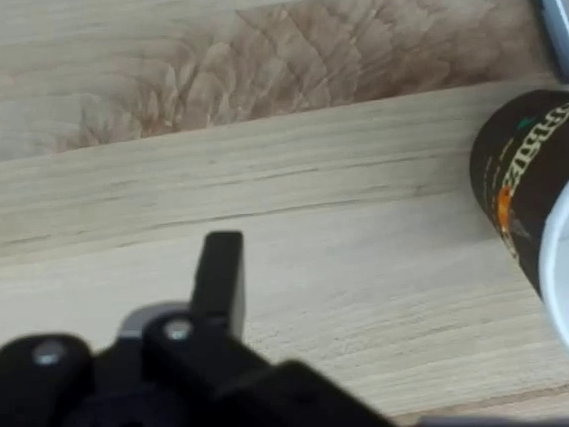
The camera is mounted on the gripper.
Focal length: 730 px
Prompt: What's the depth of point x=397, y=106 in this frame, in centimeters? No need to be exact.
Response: 29 centimeters

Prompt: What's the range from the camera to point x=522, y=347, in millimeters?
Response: 329 millimeters

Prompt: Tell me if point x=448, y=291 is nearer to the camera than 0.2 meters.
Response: no

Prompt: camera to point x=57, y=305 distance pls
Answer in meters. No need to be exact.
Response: 0.31 meters

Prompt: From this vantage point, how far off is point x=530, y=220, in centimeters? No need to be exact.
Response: 21 centimeters

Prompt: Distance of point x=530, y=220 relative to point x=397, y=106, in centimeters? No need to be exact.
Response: 9 centimeters

